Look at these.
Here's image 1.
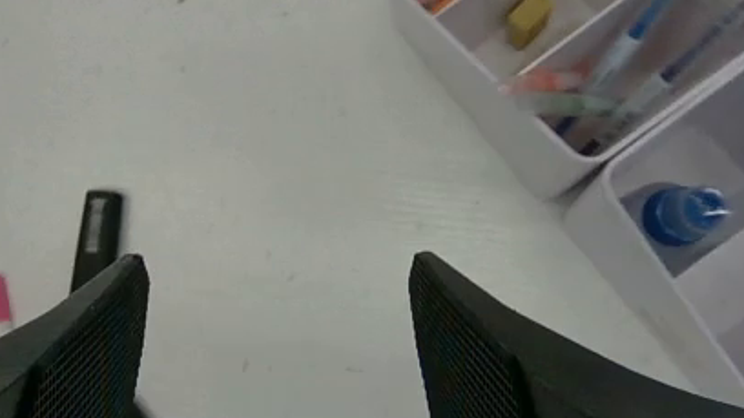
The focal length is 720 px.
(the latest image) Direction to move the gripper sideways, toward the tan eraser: right.
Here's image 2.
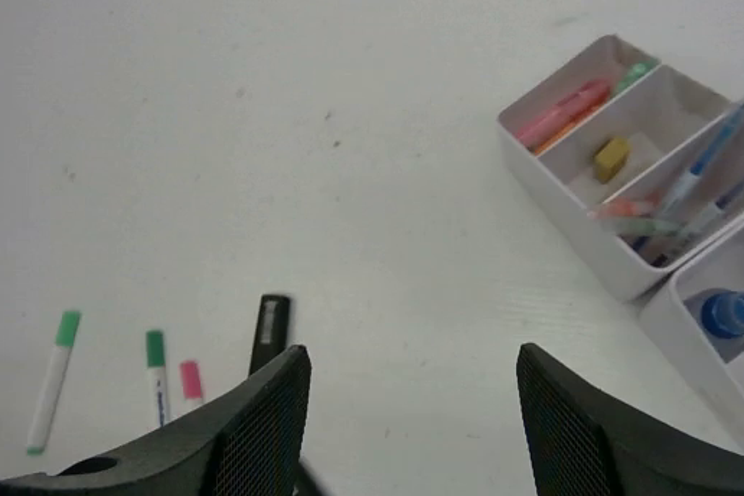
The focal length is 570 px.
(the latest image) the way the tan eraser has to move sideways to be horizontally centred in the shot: left.
